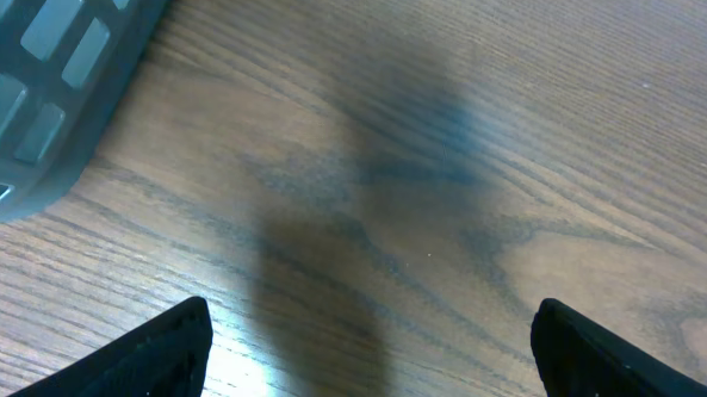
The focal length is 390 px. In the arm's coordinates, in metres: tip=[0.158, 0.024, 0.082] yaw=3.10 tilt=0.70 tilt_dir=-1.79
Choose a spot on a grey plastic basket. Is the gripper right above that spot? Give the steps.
Grey plastic basket: at (70, 16)
Where the gripper would land: (337, 298)
Error right in the image ~ -0.098 m
Error up in the image ~ 0.097 m
Image right, in the arm's axes = (cos(yaw), sin(yaw)) = (cos(3.10), sin(3.10)) = (-0.999, 0.042)
Image up, in the arm's axes = (-sin(yaw), cos(yaw)) = (-0.042, -0.999)
Move = error right * image right + error up * image up = -0.098 * (-0.999, 0.042) + 0.097 * (-0.042, -0.999) = (0.094, -0.101) m
Target = tip + move = (0.158, 0.024) + (0.094, -0.101) = (0.252, -0.077) m
Distance to move = sqrt(0.094**2 + (-0.101)**2) = 0.138 m
Lined up (within 0.02 m)? 0.138 >= 0.02, so no
